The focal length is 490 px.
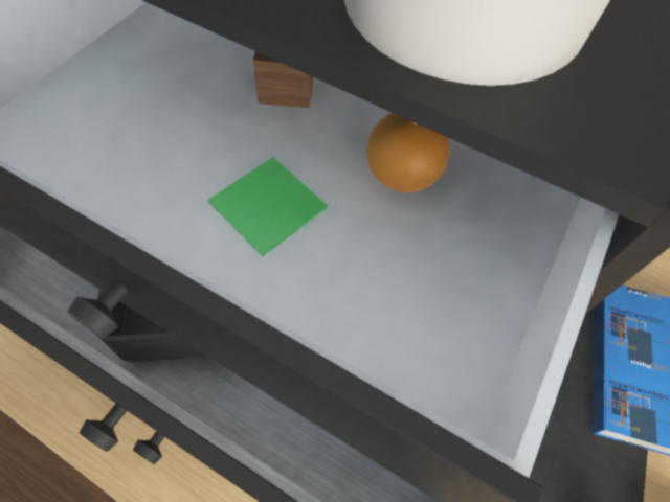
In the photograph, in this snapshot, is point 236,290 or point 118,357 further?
point 118,357

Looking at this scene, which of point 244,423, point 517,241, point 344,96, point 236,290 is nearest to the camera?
point 236,290

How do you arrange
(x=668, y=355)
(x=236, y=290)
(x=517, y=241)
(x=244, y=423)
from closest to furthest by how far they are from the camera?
(x=236, y=290)
(x=517, y=241)
(x=244, y=423)
(x=668, y=355)

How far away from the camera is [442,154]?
0.344 meters

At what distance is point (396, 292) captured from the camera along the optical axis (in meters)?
0.338

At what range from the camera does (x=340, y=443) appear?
390 mm

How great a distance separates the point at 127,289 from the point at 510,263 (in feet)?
0.846

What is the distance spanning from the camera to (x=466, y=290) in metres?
0.341

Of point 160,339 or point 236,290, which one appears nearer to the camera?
point 236,290

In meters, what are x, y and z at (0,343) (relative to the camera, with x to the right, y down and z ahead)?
(-0.376, 0.104, 0.548)

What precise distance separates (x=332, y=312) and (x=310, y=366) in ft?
0.365

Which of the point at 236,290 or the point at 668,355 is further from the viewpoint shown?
the point at 668,355

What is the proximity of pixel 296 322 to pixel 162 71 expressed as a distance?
27.0 centimetres

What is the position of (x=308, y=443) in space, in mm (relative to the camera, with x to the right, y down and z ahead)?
(-21, 154, 389)

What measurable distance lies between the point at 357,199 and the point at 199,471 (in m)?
0.327

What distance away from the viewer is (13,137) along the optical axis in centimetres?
38.9

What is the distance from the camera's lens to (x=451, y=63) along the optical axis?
28.0cm

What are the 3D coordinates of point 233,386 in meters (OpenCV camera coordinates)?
(-0.085, 0.114, 0.408)

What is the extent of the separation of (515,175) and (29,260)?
44.3 cm

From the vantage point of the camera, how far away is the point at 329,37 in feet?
1.001

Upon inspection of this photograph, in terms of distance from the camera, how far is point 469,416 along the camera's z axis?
0.298 metres

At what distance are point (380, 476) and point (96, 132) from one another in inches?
14.03

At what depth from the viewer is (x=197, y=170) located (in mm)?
382
